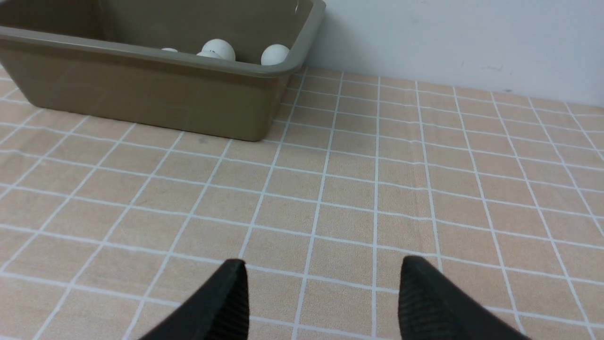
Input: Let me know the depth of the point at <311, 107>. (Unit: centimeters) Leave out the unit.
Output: 48.3
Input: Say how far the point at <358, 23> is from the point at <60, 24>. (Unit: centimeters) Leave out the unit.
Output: 34.2
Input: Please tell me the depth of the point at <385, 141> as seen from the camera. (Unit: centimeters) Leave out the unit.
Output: 44.0
